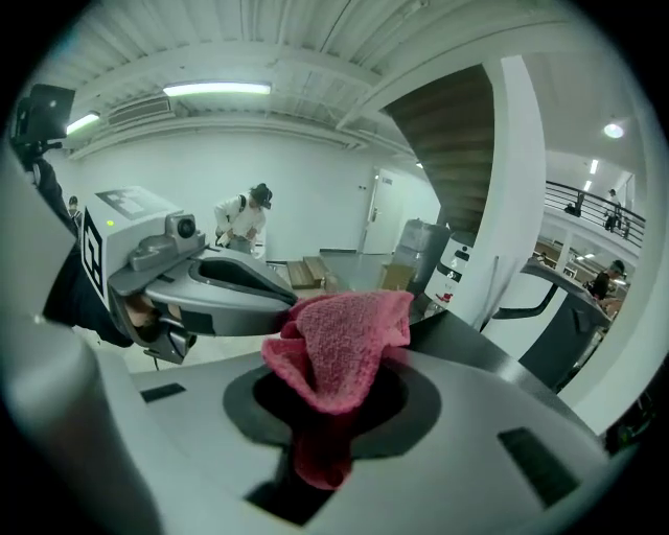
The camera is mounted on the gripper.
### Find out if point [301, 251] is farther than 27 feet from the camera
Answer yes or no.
No

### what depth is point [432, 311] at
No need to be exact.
Roughly 4 feet

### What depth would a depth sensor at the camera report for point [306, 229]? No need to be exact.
Roughly 11 feet

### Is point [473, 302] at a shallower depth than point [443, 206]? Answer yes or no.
Yes

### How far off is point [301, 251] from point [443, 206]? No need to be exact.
Roughly 10 feet

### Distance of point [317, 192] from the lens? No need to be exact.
Roughly 10 feet

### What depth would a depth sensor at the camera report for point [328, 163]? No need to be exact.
Roughly 9 feet

